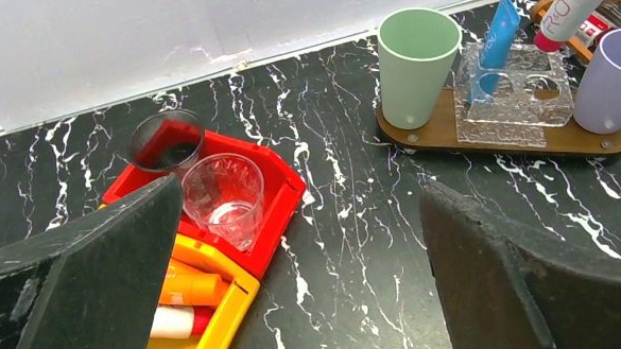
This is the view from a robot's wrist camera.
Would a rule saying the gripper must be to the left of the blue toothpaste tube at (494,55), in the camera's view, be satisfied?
Yes.
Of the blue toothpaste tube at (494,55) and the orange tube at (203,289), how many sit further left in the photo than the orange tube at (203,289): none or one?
None.
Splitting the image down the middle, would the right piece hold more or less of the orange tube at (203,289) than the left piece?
Less.
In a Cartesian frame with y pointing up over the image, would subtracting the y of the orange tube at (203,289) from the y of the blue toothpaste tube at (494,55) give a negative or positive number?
Positive.
